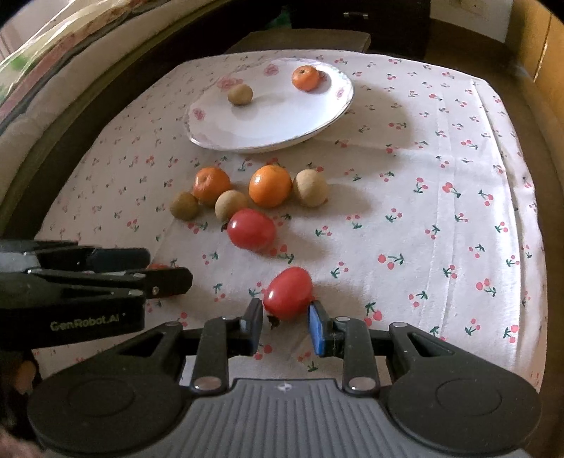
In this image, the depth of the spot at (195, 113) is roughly 263 millimetres.
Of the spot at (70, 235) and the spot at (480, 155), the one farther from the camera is the spot at (70, 235).
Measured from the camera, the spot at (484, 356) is 132 millimetres away.
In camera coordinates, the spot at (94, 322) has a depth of 86 millimetres.
